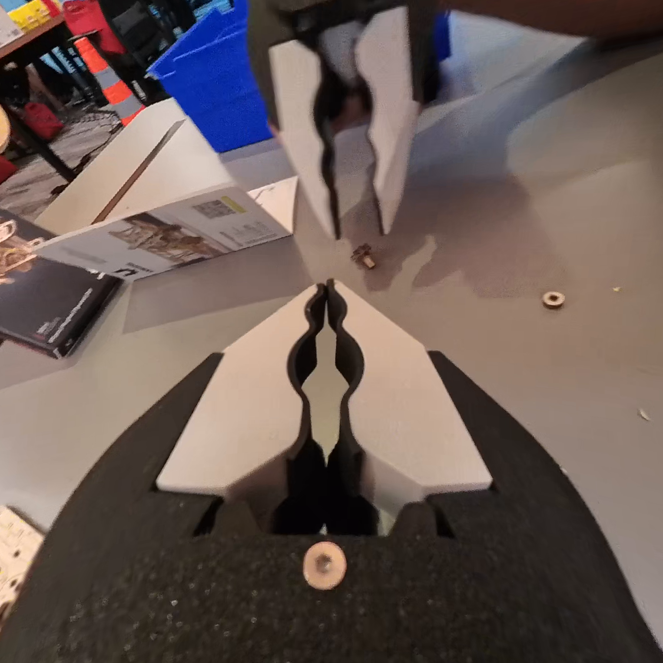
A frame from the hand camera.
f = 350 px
Query: depth from camera for the blue bin at pixel 220,86
Result: The blue bin at pixel 220,86 sits about 14 inches away.
Query: depth from camera for the leaflet at pixel 184,230
Result: The leaflet at pixel 184,230 sits about 10 inches away.
Query: depth from camera for the dark kit box at pixel 4,266
Result: The dark kit box at pixel 4,266 sits about 11 inches away.
